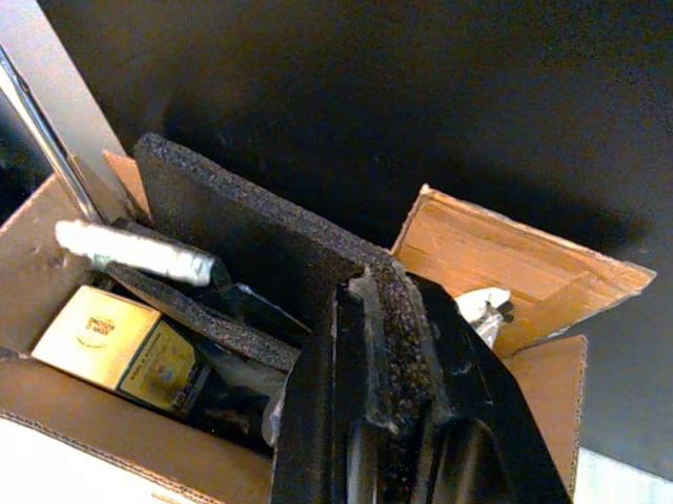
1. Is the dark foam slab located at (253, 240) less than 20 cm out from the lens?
no
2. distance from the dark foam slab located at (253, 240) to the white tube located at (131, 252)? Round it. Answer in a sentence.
Going straight from the dark foam slab located at (253, 240) to the white tube located at (131, 252) covers 12 cm.
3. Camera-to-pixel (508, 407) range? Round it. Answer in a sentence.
Pixel (508, 407) is at a depth of 6 cm.
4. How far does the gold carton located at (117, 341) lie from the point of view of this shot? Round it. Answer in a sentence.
The distance from the camera to the gold carton located at (117, 341) is 38 cm.
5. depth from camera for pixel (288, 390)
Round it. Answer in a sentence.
Pixel (288, 390) is at a depth of 7 cm.
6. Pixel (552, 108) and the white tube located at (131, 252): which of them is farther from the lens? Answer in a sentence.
In this photo, of pixel (552, 108) and the white tube located at (131, 252), the more distant one is the white tube located at (131, 252).
